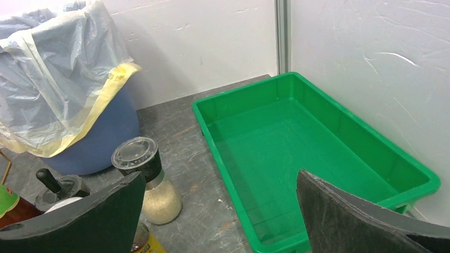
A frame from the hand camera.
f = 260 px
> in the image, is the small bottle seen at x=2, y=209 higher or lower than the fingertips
The small bottle seen at x=2, y=209 is lower in the image.
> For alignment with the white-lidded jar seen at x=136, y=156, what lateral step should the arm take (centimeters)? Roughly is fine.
Roughly 11 cm to the left.
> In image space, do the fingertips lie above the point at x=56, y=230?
Yes.
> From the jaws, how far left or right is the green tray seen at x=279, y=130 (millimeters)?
Should be 119 mm to the right.
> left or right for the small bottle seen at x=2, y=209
That's left.
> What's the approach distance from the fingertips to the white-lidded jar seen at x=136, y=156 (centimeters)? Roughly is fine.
Estimated 12 cm.
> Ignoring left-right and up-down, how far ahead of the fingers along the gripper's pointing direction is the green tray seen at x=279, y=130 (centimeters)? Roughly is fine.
Estimated 28 cm.
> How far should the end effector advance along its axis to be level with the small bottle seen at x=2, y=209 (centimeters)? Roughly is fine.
Around 5 cm forward.
